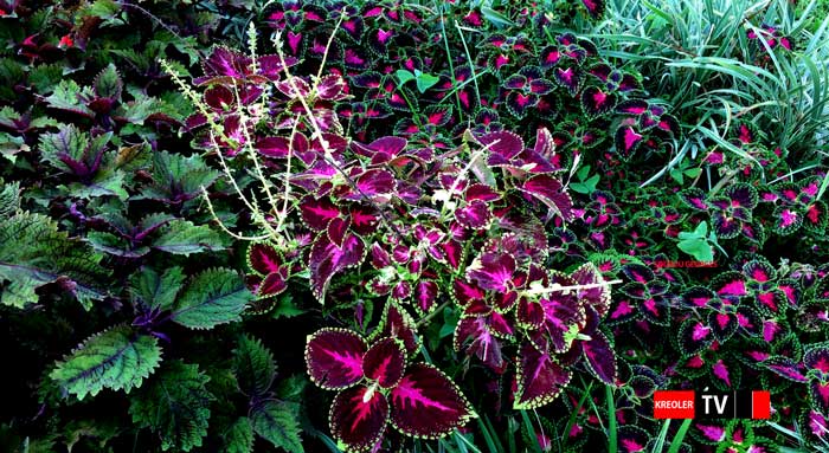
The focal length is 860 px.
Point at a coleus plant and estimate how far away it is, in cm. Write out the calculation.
Location: (402, 250)
Endpoints: (199, 79), (615, 384)
Apparent size = sqrt((615 - 199)^2 + (384 - 79)^2) = 516 px
Actual size ≈ 41.7 cm
Depth = focal length * actual size / apparent size = 860 * 41.7 / 516 = 69.5 cm
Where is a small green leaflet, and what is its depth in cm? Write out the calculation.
Location: (108, 362)
Endpoints: (55, 380), (159, 347)
Apparent size = sqrt((159 - 55)^2 + (380 - 347)^2) = 109 px
Actual size ≈ 7.3 cm
Depth = focal length * actual size / apparent size = 860 * 7.3 / 109 = 57.6 cm
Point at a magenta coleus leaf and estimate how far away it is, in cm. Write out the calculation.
Location: (428, 403)
Endpoints: (390, 392), (470, 418)
Apparent size = sqrt((470 - 390)^2 + (418 - 392)^2) = 84 px
Actual size ≈ 6.1 cm
Depth = focal length * actual size / apparent size = 860 * 6.1 / 84 = 62.5 cm
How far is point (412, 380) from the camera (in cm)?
62.8
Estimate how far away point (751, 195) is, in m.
0.942
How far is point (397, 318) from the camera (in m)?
0.651
